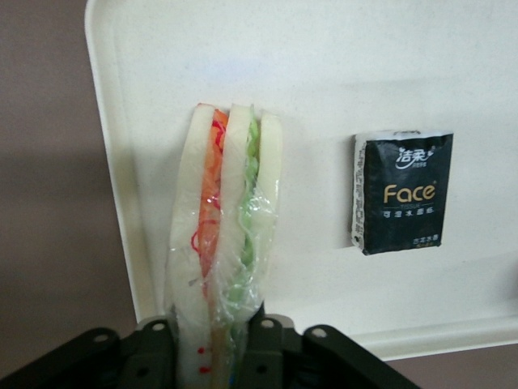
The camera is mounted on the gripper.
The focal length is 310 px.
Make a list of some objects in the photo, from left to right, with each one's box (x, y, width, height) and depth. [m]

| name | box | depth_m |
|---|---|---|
| white tray | [86, 0, 432, 359] | 0.188 |
| black tissue pack | [351, 130, 102, 124] | 0.183 |

